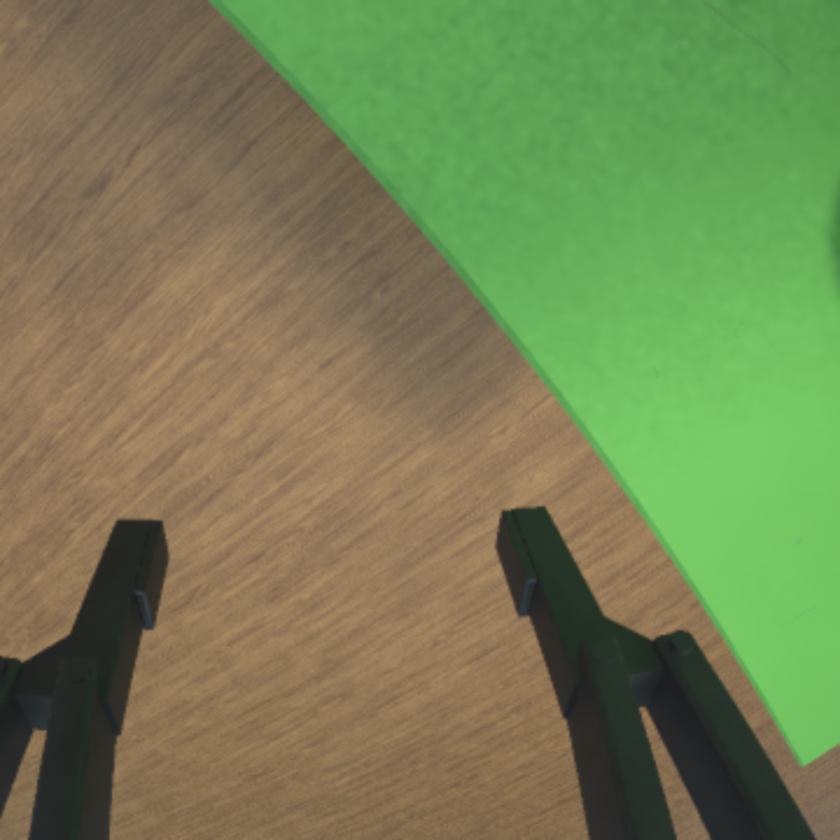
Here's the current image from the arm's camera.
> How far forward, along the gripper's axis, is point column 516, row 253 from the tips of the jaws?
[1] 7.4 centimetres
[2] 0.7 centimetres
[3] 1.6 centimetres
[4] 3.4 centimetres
4
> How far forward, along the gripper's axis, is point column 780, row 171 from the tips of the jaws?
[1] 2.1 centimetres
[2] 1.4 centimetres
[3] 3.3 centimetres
3
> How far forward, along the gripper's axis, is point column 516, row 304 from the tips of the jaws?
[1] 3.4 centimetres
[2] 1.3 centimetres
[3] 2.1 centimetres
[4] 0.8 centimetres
1
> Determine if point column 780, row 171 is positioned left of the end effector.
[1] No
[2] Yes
1
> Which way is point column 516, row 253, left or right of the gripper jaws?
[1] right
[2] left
1
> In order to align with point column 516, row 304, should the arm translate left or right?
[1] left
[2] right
2
